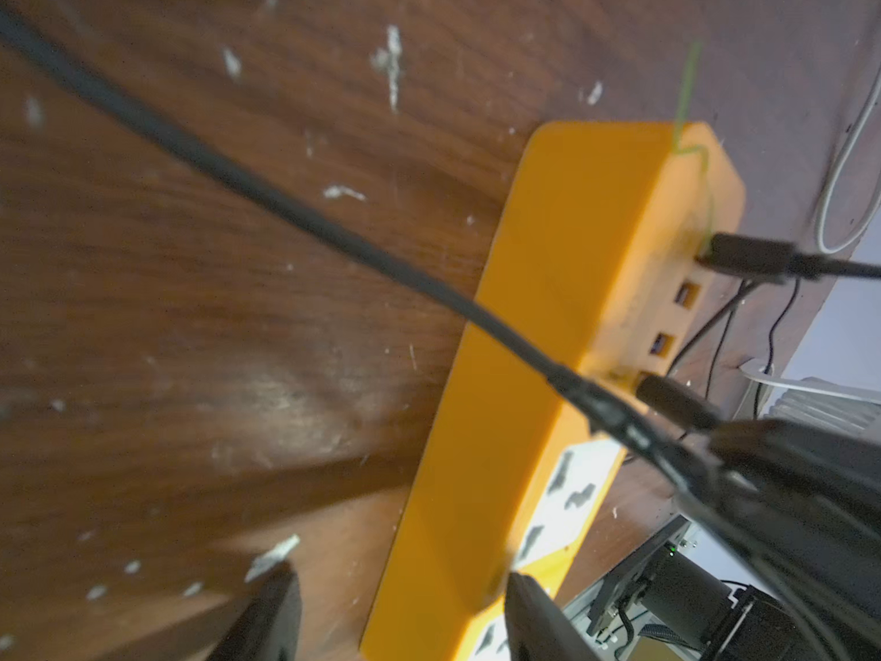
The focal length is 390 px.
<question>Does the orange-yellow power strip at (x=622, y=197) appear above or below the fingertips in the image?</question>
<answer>above</answer>
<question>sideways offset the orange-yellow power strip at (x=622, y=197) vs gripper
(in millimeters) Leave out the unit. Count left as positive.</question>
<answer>-42</answer>
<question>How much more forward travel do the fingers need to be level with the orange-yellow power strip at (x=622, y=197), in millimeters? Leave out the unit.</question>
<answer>15</answer>
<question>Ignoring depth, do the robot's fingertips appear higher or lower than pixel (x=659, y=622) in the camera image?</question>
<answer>higher</answer>
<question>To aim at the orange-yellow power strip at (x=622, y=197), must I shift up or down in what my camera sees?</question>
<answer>up</answer>
